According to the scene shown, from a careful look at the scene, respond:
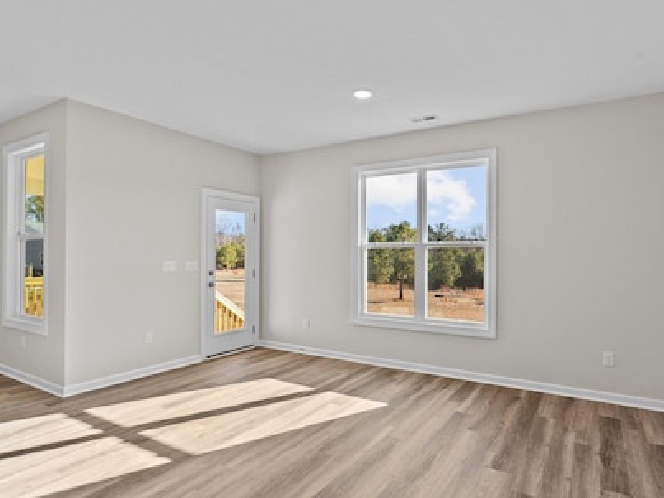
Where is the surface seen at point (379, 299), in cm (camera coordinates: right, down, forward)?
(57, 59, 500)

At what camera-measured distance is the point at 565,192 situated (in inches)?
150

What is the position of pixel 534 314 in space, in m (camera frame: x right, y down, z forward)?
(1.91, 0.62, 3.93)

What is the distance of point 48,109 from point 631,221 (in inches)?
208

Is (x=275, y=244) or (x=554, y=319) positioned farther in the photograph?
(x=275, y=244)

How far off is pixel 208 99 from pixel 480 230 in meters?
2.87

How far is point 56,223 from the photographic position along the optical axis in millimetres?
3978

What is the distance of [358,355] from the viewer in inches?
198

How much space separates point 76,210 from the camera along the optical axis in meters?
3.97

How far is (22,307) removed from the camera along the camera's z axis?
4682 millimetres

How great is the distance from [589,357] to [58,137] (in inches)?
201

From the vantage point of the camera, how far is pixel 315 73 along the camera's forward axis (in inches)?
128

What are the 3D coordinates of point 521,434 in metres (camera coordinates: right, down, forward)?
(1.34, 1.31, 2.94)

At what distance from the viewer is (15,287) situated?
4.69 meters

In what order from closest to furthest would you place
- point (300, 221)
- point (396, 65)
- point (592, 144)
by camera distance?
point (396, 65)
point (592, 144)
point (300, 221)

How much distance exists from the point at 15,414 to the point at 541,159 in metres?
4.91

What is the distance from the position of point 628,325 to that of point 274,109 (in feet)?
12.0

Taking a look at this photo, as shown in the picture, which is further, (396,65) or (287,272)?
(287,272)

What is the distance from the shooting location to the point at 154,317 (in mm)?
4605

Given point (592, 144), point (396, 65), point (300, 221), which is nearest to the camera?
point (396, 65)

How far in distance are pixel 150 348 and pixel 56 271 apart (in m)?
1.18

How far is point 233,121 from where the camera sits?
4.44m
